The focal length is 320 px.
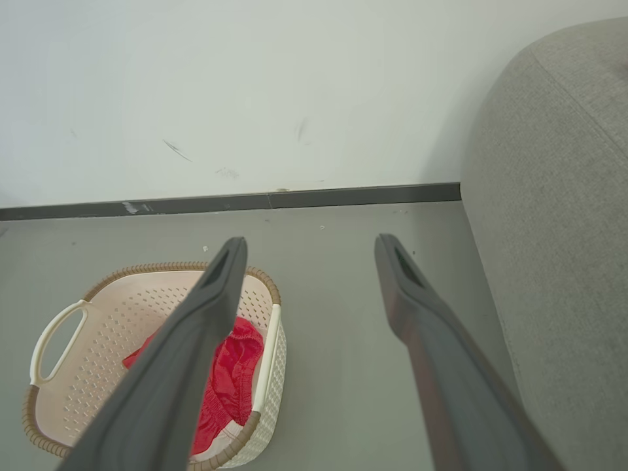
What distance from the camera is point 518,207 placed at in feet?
1.023

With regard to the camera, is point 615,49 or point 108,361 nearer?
point 615,49

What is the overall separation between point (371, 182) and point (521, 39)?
11.78 inches

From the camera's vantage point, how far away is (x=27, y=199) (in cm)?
76.0

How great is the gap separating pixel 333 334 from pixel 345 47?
0.413 metres

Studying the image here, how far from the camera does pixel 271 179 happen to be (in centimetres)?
64.1

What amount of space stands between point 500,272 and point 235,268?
0.346 meters

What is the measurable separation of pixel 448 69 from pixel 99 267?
0.741 m

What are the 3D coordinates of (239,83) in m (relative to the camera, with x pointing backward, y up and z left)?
(-0.489, 0.234, 0.115)

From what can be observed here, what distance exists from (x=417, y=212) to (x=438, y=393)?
0.608 m

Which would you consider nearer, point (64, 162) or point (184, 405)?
point (184, 405)

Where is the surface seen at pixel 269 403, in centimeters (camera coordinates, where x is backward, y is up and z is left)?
(-35.4, -18.5, 4.8)

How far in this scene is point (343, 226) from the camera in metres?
0.645

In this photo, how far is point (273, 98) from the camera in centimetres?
50.6

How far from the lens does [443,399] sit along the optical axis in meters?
0.062

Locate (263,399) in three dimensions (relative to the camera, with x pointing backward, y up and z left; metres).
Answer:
(-0.305, -0.155, 0.048)

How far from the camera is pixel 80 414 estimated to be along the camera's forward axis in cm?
38.3

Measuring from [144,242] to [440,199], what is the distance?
624 millimetres

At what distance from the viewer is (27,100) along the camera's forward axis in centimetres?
53.8

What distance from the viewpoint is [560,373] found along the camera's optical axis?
24.9 centimetres

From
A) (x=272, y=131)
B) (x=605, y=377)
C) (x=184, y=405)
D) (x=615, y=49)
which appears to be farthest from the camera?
(x=272, y=131)

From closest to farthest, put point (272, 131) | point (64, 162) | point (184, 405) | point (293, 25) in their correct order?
point (184, 405), point (293, 25), point (272, 131), point (64, 162)

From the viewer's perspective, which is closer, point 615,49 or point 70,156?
point 615,49
